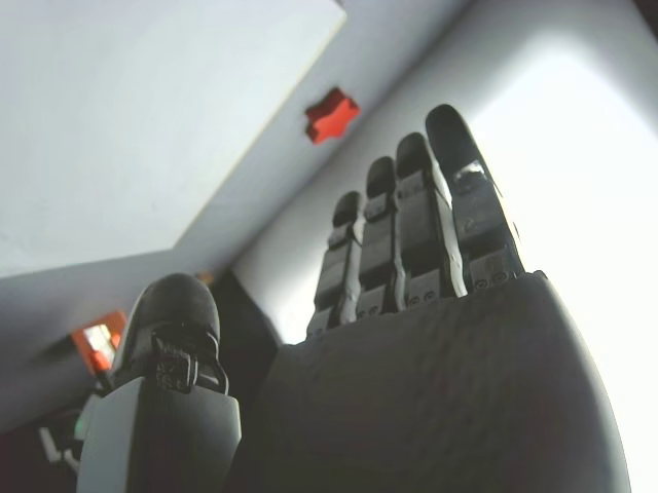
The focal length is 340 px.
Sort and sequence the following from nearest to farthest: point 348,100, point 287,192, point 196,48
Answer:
point 196,48 < point 348,100 < point 287,192

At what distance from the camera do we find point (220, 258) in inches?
21.36

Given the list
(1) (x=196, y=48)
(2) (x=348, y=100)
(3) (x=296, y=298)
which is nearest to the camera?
(1) (x=196, y=48)

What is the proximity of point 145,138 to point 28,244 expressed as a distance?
0.398ft

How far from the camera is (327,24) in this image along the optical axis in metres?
0.245

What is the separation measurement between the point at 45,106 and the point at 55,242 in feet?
0.438

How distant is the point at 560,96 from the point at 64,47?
16.02 inches

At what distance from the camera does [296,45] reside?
0.806ft

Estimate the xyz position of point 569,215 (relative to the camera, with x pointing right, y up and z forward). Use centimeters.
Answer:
(24.4, 5.3, 38.0)

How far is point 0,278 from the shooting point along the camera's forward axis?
25.4 cm

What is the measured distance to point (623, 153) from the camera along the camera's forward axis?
34.0 cm

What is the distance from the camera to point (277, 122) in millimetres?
315

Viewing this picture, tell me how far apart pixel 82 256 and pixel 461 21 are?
0.447 metres

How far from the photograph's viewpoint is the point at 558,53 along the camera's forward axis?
1.107 ft

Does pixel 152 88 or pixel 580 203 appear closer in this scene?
pixel 152 88

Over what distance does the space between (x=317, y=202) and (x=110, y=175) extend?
0.975 feet

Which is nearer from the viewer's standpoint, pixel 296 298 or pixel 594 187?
pixel 594 187

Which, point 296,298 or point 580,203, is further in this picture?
point 296,298

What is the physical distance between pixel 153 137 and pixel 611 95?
1.354 ft

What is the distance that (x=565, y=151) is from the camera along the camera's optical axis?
362 mm

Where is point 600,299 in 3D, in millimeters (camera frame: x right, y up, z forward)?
(292, -44, 395)

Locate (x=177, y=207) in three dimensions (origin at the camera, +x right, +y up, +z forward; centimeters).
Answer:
(-16.9, 5.3, 32.9)

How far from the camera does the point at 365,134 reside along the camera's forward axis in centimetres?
44.7
